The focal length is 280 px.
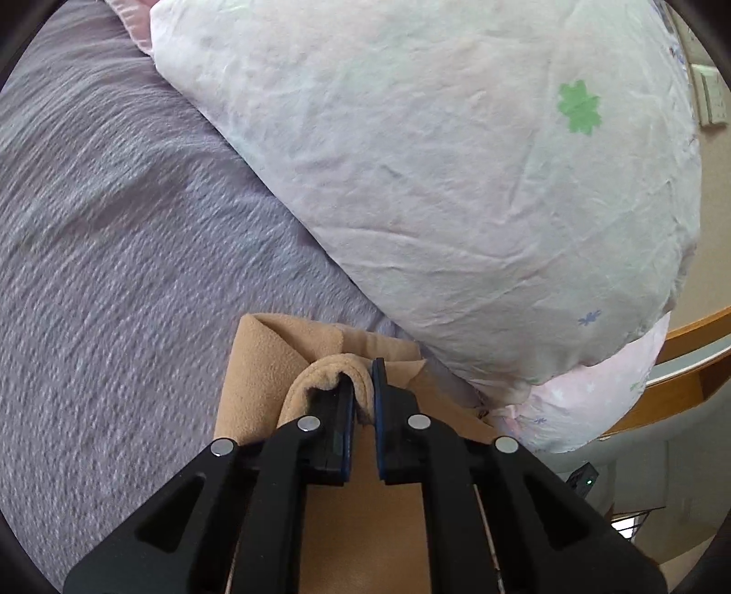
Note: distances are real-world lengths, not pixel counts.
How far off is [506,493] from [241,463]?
0.226ft

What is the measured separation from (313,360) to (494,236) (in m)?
0.087

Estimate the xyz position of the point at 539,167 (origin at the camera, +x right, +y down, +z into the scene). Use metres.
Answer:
(0.065, -0.048, 0.081)

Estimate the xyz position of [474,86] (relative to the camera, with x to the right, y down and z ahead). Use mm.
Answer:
(35, -67, 66)

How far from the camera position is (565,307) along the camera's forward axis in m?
0.136

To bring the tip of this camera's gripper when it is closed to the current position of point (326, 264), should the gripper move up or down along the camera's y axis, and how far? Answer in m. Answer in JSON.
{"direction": "up", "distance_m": 0.052}

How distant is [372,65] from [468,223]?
6.8 centimetres

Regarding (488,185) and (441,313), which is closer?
(488,185)

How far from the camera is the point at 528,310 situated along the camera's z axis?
0.139m

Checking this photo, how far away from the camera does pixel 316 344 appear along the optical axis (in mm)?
109

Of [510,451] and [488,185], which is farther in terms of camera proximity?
[488,185]

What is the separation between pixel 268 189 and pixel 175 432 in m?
0.109

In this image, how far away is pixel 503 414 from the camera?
368mm

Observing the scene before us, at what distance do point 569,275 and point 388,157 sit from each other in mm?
106

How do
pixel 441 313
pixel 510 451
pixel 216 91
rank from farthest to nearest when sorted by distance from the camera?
pixel 441 313, pixel 216 91, pixel 510 451

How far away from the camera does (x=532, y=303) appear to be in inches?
5.25

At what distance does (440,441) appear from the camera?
0.219ft

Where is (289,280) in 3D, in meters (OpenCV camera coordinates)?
(-0.033, -0.008, 0.125)

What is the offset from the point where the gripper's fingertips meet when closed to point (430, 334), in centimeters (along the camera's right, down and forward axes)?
(4.2, -1.2, 4.2)

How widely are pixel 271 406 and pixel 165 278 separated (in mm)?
58

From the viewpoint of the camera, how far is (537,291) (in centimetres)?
12.6

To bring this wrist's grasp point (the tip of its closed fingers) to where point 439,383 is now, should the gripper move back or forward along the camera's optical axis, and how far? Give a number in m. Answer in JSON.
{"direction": "forward", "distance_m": 0.113}

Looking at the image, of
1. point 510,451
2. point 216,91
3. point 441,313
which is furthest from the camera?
point 441,313

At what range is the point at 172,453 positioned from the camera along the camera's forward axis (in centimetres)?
6.8

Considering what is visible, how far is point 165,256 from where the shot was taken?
82 millimetres

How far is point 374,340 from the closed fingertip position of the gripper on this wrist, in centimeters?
2.1
